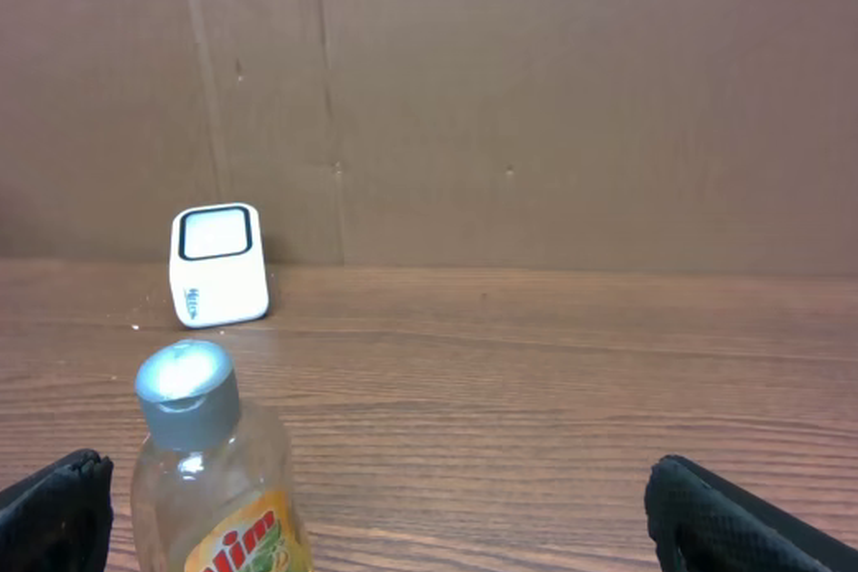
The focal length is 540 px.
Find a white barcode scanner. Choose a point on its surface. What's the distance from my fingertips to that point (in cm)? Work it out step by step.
Where the fingertips would meet: at (391, 481), depth ≈ 9.5 cm
White barcode scanner: at (219, 287), depth ≈ 51.1 cm
Ahead = object depth − fingertip depth = 51.1 − 9.5 = 41.6 cm
Right of the fingertips ≈ -16.5 cm
Down from the fingertips ≈ -3.2 cm
Distance = √(ahead² + right² + down²) = √(41.6² + (-16.5)² + (-3.2)²) = 44.9 cm
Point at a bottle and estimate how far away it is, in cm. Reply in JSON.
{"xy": [219, 533], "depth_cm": 17.8}
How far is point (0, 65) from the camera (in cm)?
62.5
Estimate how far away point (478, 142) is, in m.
0.569
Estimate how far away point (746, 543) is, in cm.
7.0
